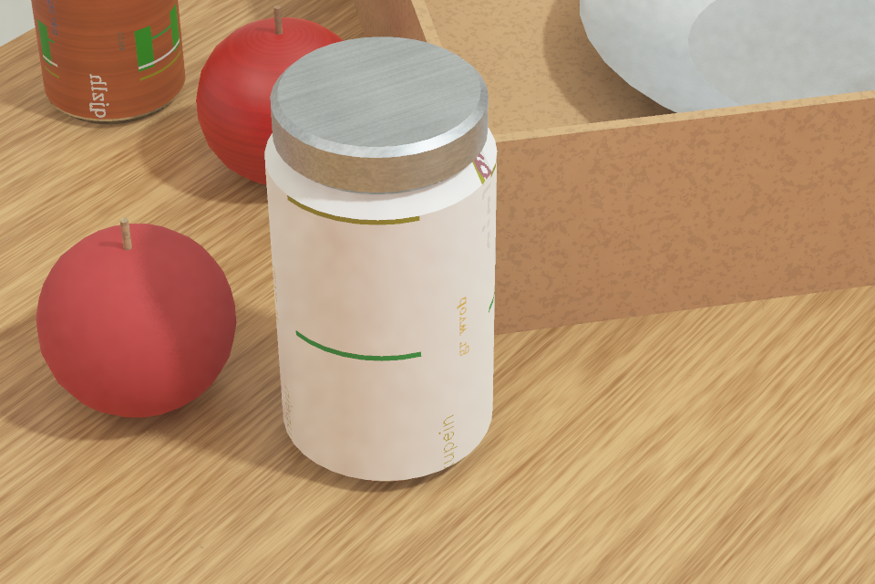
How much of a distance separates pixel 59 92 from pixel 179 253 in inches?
6.61

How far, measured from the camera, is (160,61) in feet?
2.390

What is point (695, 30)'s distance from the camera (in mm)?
776

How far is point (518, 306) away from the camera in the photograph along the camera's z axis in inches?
25.02

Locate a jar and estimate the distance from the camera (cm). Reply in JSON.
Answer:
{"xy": [383, 255], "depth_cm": 52.8}

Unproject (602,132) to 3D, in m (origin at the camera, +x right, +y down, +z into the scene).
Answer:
(0.050, -0.048, 0.600)

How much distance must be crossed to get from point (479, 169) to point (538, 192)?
7.7cm

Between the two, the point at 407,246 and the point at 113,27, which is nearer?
the point at 407,246

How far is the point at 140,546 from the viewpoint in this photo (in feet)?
1.862

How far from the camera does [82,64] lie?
28.28 inches

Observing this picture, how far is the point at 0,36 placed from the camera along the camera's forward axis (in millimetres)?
2061

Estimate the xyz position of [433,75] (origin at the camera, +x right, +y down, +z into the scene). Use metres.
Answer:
(-0.001, -0.059, 0.539)

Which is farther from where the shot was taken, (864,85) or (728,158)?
(864,85)

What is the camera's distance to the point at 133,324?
574mm

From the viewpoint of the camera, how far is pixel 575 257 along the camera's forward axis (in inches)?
24.72

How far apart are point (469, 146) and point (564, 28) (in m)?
0.271

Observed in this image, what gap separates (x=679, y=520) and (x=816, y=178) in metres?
0.125

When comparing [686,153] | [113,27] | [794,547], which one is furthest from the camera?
[113,27]
